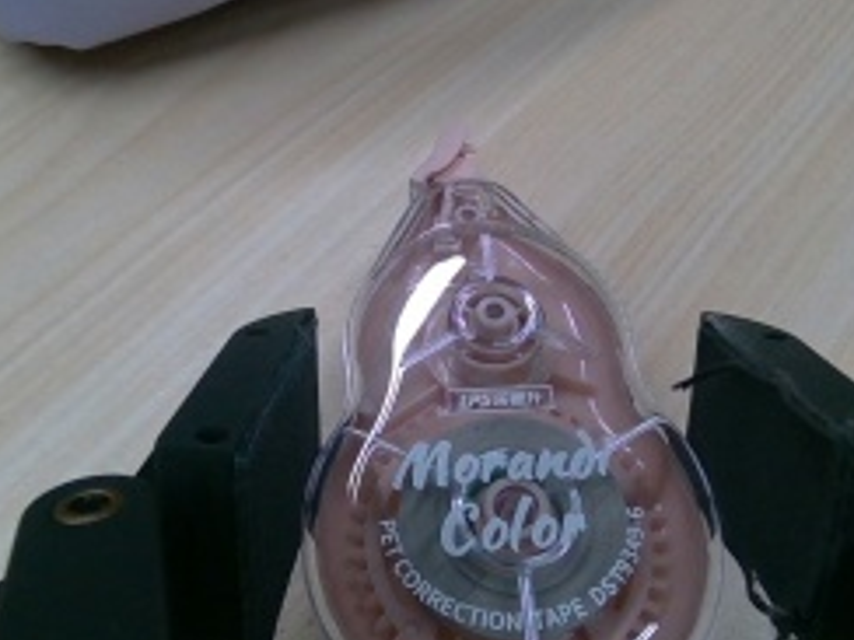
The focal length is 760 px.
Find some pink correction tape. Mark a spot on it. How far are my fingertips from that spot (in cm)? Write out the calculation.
Where the fingertips would meet: pixel (509, 383), depth ~ 11.4 cm
Pink correction tape: pixel (512, 561), depth ~ 7.3 cm
Forward = object depth - fingertip depth = 7.3 - 11.4 = -4.1 cm
Right of the fingertips ~ -0.3 cm
Down from the fingertips ~ 1.4 cm
Straight-line distance = sqrt(forward**2 + right**2 + down**2) = sqrt((-4.1)**2 + (-0.3)**2 + 1.4**2) = 4.3 cm
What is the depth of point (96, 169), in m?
0.16
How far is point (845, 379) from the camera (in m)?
0.08
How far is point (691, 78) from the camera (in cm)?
17.9
